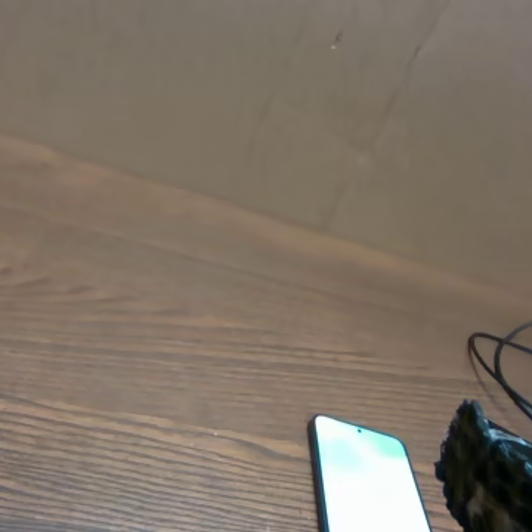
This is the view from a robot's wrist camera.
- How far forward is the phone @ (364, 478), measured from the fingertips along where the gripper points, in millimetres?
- Close to 153 mm.
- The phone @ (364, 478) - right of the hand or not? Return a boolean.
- True
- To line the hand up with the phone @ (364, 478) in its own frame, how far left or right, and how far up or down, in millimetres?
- Shift 92 mm to the right and 193 mm down.
